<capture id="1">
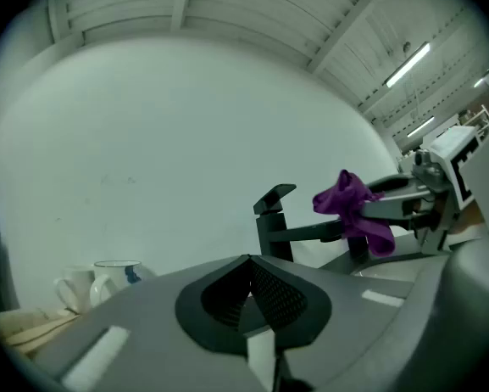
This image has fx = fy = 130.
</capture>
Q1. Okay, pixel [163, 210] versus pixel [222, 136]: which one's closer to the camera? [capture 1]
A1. Pixel [163, 210]

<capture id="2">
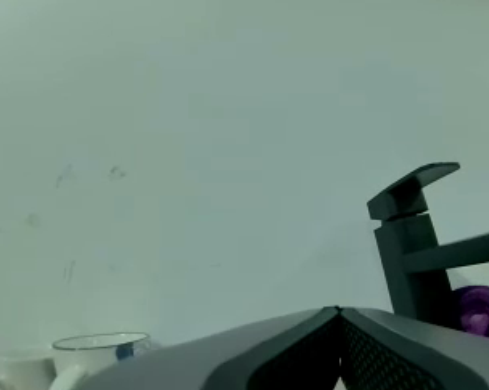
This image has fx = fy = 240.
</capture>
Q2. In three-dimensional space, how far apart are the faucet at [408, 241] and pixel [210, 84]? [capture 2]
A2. 29.3cm

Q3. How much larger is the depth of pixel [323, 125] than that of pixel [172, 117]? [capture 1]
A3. 29.4cm

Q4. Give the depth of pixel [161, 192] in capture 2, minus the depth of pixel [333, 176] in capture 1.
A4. -18.8cm

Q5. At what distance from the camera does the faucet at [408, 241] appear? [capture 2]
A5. 16.3cm

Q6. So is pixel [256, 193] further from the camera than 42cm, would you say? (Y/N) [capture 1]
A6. N

